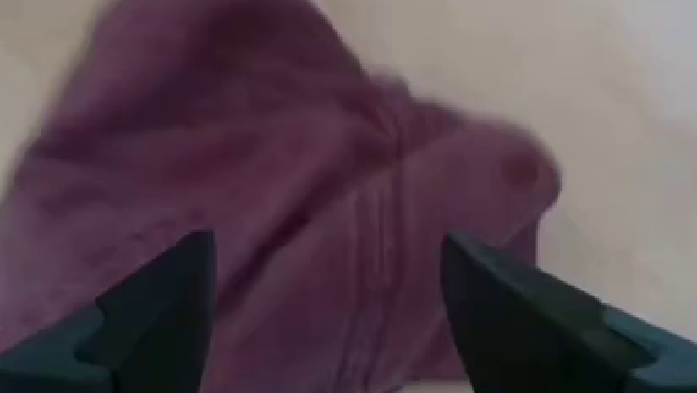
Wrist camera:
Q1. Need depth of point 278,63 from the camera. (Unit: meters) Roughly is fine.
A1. about 0.21 meters

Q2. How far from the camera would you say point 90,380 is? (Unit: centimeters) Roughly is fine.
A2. about 5 centimeters

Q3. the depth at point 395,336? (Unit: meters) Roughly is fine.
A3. about 0.19 meters

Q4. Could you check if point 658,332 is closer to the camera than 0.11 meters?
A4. yes

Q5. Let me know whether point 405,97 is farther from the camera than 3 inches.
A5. yes

